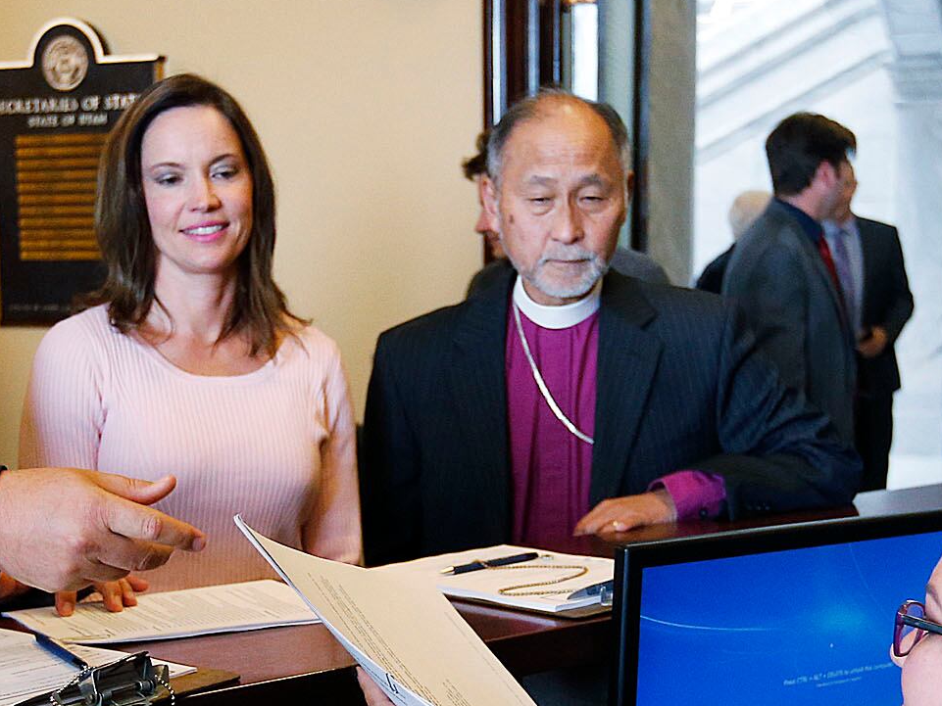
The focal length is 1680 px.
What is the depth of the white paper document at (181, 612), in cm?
139.1
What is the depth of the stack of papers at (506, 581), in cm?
157.2
